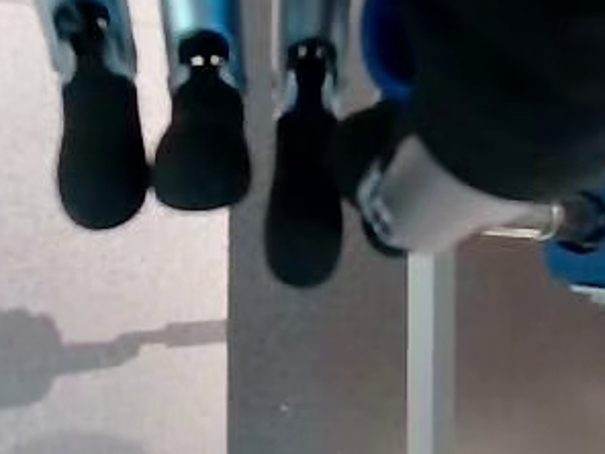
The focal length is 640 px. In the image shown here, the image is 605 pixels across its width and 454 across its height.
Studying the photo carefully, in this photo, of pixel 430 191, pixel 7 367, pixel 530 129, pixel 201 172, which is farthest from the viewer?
pixel 7 367

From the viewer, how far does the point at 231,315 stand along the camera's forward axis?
0.653 m

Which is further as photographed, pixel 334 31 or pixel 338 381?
pixel 338 381

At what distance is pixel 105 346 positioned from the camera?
1.888 ft

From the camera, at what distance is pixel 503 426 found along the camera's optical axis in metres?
0.916

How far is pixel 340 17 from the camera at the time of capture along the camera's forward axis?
135mm

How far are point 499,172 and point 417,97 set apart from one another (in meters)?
0.014

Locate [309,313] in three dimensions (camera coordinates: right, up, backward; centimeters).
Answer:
(0.8, -9.8, -71.1)

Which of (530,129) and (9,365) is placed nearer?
(530,129)

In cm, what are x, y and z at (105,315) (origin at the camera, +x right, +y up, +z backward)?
(-18.2, -8.2, -57.8)

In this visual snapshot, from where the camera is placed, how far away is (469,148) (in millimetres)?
79

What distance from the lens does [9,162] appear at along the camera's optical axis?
0.544 meters

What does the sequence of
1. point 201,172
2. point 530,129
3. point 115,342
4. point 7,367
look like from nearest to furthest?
point 530,129
point 201,172
point 7,367
point 115,342

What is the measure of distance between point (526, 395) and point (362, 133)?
37.00 inches

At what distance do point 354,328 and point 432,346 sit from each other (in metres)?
0.197

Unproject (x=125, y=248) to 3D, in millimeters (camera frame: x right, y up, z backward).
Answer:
(-166, -20, -595)

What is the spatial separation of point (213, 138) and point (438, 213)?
2.14 inches

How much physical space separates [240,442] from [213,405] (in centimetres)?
5.3

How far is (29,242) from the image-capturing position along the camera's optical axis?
547 mm

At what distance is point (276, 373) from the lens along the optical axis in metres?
0.679

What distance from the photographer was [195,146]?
0.427 feet

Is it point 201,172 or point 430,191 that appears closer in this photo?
point 430,191

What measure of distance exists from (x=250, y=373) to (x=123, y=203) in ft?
1.833
